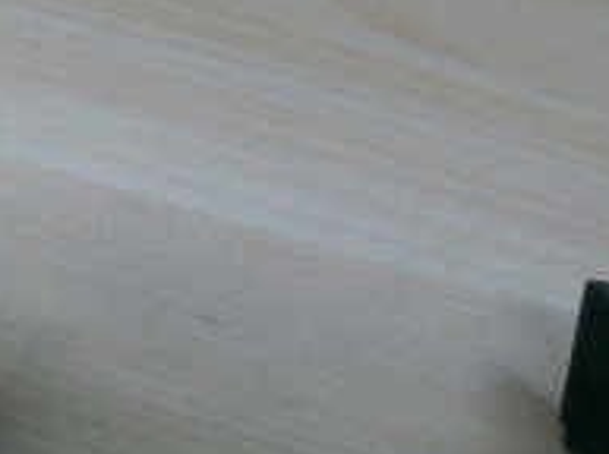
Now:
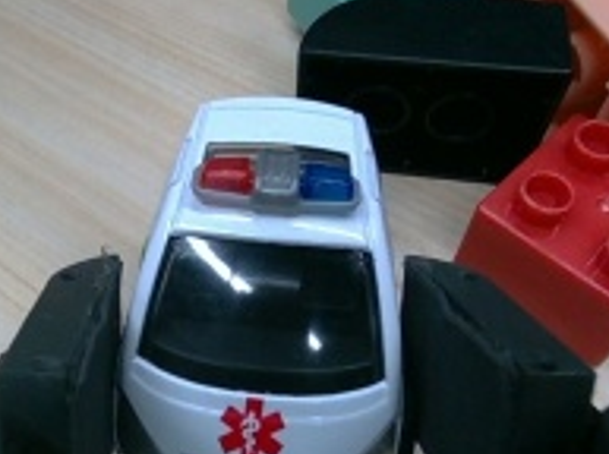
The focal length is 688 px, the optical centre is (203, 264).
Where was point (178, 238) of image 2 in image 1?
out of view
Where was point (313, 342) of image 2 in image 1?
out of view
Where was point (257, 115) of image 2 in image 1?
out of view
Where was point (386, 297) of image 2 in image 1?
out of view
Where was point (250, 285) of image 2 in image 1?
out of view
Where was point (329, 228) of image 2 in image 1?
out of view
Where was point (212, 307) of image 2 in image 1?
moved
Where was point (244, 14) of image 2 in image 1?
out of view
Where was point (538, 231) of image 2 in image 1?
out of view
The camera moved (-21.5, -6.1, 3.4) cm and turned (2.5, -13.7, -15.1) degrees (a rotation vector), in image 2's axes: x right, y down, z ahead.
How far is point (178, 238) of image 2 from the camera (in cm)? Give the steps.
In image 1: out of view, so can't triangulate
Estimated depth ≈ 8.6 cm
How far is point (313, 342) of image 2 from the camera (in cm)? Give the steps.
In image 1: out of view, so can't triangulate
Estimated depth ≈ 8.1 cm
